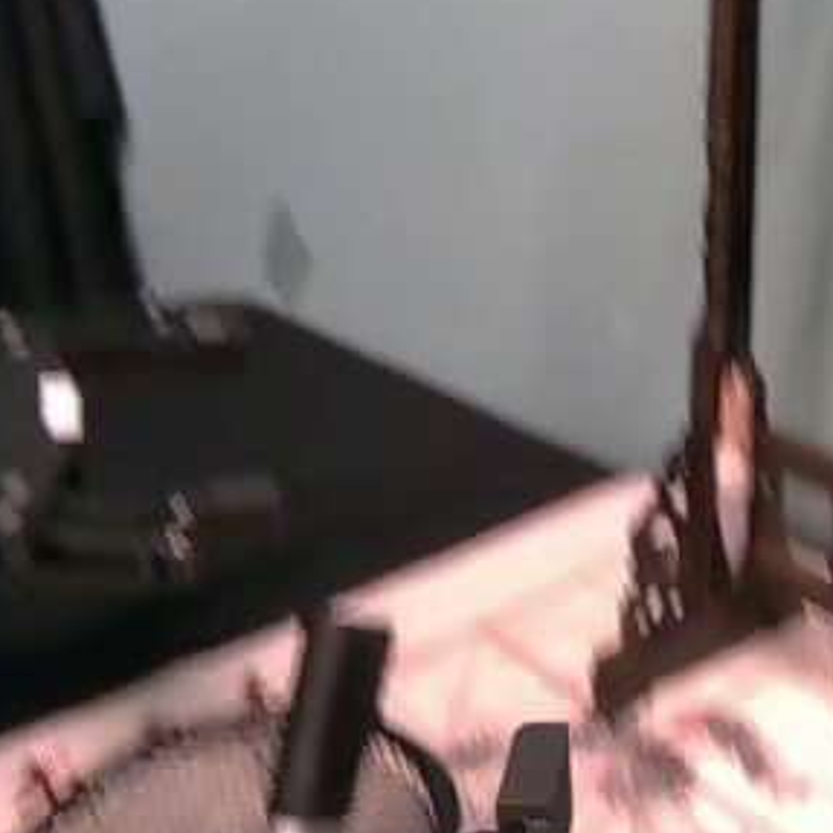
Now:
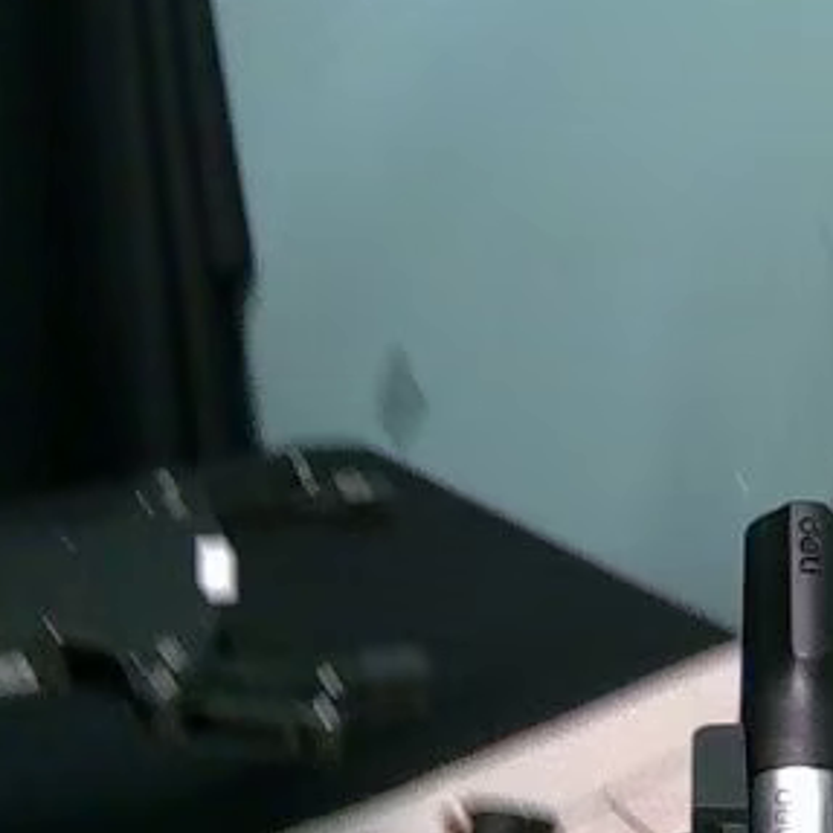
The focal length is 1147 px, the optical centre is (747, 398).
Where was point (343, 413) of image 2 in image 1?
[230, 269]
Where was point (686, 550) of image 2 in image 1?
[565, 386]
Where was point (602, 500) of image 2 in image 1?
[488, 348]
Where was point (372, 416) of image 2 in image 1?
[259, 271]
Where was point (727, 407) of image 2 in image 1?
[604, 250]
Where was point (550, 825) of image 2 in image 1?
[385, 634]
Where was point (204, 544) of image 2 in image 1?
[47, 381]
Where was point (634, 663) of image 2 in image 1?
[518, 502]
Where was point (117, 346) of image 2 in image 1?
out of view
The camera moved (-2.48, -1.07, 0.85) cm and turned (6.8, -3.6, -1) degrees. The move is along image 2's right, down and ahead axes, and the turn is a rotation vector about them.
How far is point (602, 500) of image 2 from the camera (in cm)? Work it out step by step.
Match in image 1: (488, 348)
Lens distortion: small
With the camera's turn undone = (488, 348) rotated by (-6.8, 3.6, 1) degrees = (562, 480)
Shift in x = 562 - 602 = -40 px
Pixels from centre = 562 - 747 = -185 px
Depth = (focal length * move right - pixels from centre * move ahead) / shift = (1147 * (-2.48) - (-185) * 0.85) / (-40) = (-2844.56 - (-157.25)) / (-40) = -2687.31 / (-40) = 67.2 cm
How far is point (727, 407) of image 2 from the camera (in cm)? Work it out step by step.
Match in image 1: (604, 250)
Lens distortion: small
With the camera's turn undone = (604, 250) rotated by (-6.8, 3.6, 1) degrees = (679, 386)
Shift in x = 679 - 727 = -48 px
Pixels from centre = 679 - 747 = -68 px
Depth = (focal length * move right - pixels from centre * move ahead) / shift = (1147 * (-2.48) - (-68) * 0.85) / (-48) = (-2844.56 - (-57.8)) / (-48) = -2786.76 / (-48) = 58.1 cm
